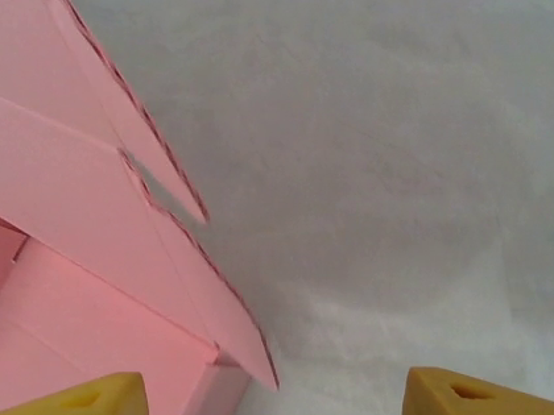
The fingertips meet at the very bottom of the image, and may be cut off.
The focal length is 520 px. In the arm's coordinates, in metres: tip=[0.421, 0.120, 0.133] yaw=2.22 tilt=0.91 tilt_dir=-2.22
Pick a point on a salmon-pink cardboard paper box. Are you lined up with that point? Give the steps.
Salmon-pink cardboard paper box: at (65, 282)
Going straight down, the gripper lands at: (377, 413)
Offset right in the image ≈ -0.155 m
Offset up in the image ≈ 0.065 m
Image right, in the arm's axes = (cos(yaw), sin(yaw)) = (cos(2.22), sin(2.22)) = (-0.605, 0.797)
Image up, in the arm's axes = (-sin(yaw), cos(yaw)) = (-0.797, -0.605)
Move = offset right × image right + offset up × image up = -0.155 × (-0.605, 0.797) + 0.065 × (-0.797, -0.605) = (0.042, -0.163) m
New position = tip + move = (0.421, 0.120) + (0.042, -0.163) = (0.463, -0.043) m
Length of the move = √(0.042² + (-0.163)²) = 0.168 m
Lined up (within 0.02 m)? 0.168 ≥ 0.02, so no
